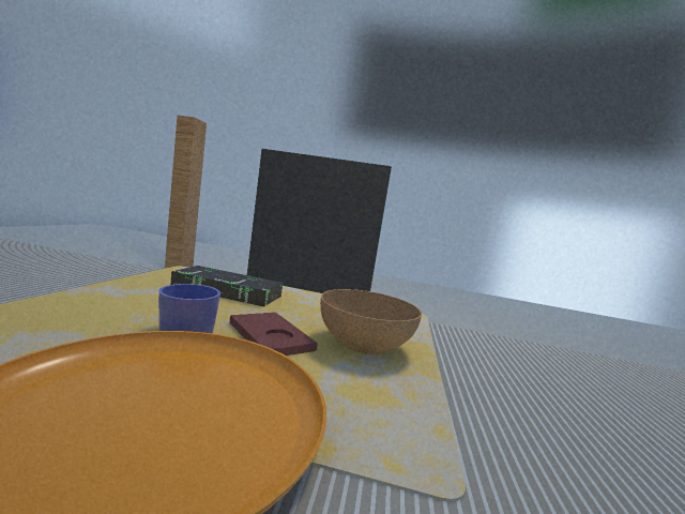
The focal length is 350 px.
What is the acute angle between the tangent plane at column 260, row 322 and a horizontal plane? 0 degrees
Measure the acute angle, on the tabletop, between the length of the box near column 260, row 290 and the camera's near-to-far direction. 80 degrees
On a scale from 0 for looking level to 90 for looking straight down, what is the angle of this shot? 8 degrees
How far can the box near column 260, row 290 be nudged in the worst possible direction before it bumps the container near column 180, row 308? 11 cm
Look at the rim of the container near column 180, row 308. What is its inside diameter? 6 cm
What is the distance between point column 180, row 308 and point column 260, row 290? 17 cm
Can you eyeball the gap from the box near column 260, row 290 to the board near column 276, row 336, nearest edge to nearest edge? 5 cm
